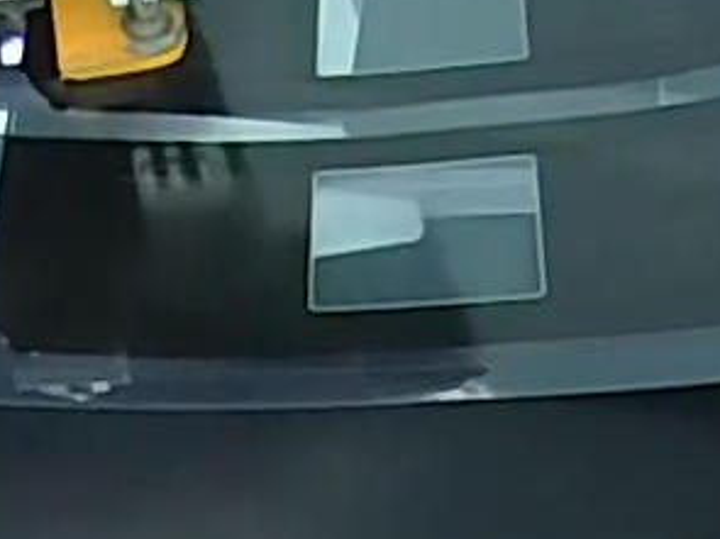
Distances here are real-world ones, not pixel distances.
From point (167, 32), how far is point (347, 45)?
59 mm

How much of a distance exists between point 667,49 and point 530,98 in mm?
43

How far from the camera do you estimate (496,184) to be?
0.445 meters

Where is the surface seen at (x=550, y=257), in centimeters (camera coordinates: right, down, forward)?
(5.4, -0.3, 42.6)

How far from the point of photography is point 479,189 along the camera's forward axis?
1.462 ft

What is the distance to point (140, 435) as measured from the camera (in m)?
0.412

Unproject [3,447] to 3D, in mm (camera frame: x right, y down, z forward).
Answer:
(-98, 49, 405)

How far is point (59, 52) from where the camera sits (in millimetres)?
474

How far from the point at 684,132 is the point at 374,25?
0.112 meters

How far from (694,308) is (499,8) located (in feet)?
0.433

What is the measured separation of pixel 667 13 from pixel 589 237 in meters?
0.083

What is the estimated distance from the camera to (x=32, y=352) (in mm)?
421

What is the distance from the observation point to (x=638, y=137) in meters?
0.444

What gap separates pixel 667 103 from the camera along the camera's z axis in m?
0.448

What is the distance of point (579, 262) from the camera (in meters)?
0.423

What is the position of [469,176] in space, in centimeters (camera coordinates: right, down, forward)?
(3.3, -2.8, 44.9)

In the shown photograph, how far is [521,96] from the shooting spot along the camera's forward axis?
465mm
